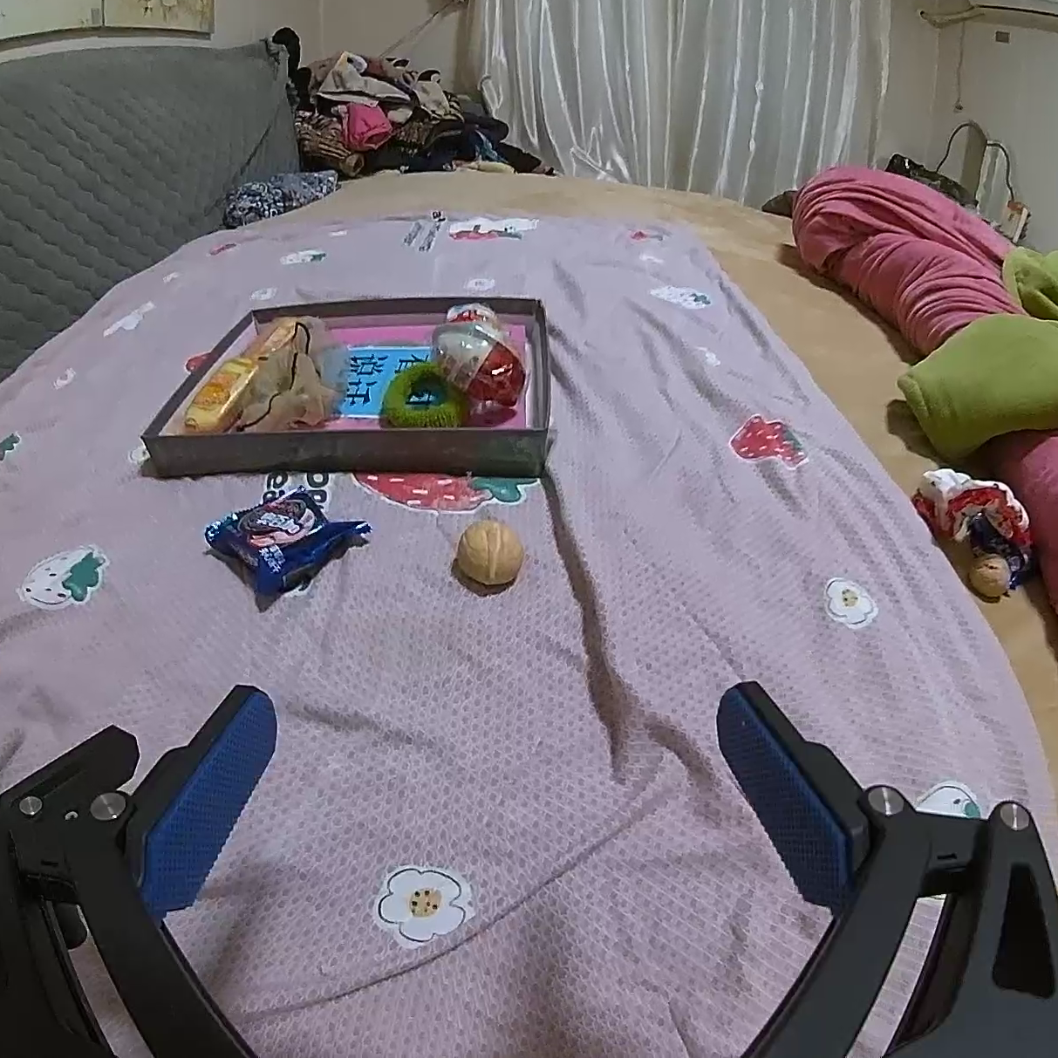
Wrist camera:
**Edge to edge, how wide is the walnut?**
About 1.3 inches.

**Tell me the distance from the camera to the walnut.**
Close to 10.0 inches.

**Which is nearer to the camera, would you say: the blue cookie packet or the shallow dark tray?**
I'd say the blue cookie packet.

